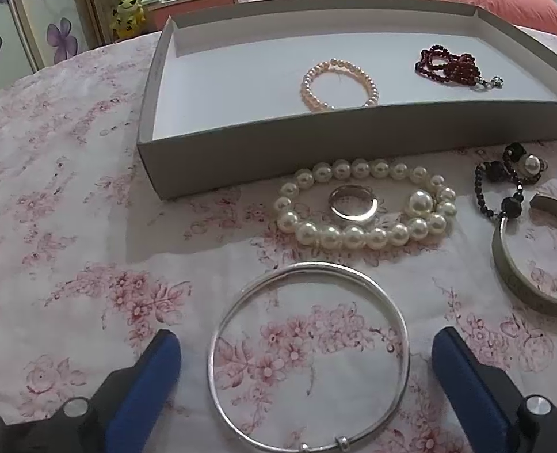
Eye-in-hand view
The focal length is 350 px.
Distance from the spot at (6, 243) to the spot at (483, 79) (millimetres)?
352 millimetres
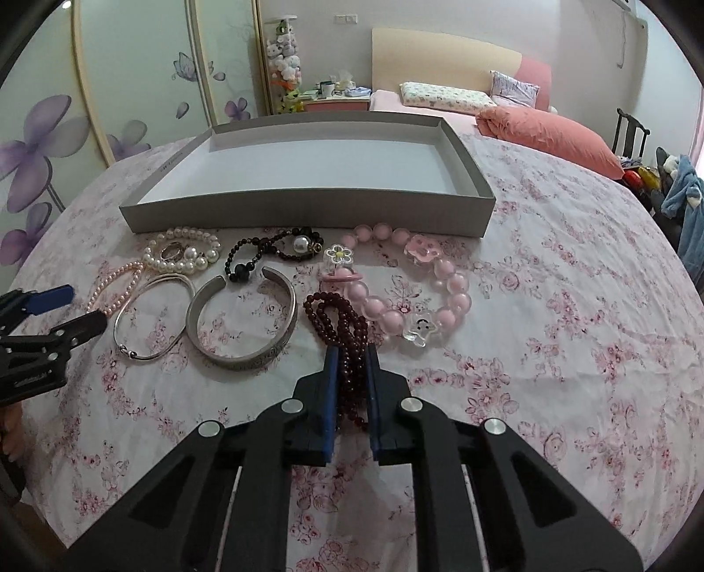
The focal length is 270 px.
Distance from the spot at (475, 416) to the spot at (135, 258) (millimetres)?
277 millimetres
